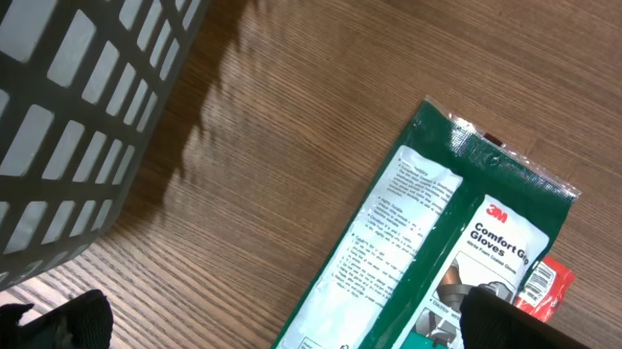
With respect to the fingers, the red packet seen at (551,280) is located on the right.
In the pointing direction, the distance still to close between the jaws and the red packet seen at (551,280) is 125 mm.
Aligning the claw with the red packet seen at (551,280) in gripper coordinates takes 197 mm right and 100 mm down.
